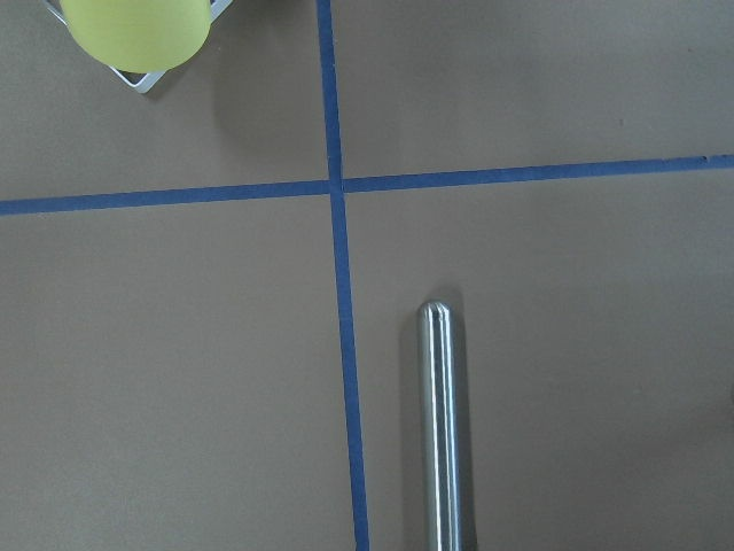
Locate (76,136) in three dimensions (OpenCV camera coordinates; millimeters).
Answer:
(-200, -98, 365)

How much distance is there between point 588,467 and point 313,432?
0.651 ft

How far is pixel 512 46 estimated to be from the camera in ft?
1.228

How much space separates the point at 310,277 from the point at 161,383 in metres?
0.127

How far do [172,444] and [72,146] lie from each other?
217 mm

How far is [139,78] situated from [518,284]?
294mm

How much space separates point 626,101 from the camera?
378mm

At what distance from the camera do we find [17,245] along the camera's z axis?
365 mm

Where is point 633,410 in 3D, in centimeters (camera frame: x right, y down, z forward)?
(19.1, 9.4, 38.2)

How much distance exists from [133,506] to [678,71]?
0.492 meters

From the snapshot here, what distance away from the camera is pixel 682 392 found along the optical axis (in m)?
0.383

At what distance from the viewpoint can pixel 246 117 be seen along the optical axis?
0.369 m

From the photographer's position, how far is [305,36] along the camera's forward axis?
36.9 centimetres

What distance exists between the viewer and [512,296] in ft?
1.239

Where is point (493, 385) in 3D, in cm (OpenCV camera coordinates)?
(8.9, 7.6, 37.8)

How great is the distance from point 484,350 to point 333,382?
0.109m

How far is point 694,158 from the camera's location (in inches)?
14.97

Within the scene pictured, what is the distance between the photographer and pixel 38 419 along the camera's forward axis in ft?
1.207
